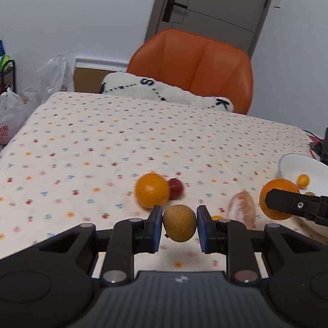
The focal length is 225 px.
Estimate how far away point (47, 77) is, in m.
1.226
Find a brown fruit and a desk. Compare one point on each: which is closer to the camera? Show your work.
Brown fruit: pixel (179, 223), depth ≈ 13.4 cm
Desk: pixel (93, 149), depth ≈ 30.6 cm
Depths: 13.4 < 30.6
Answer: brown fruit
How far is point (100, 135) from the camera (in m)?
0.336
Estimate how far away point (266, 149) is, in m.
0.451
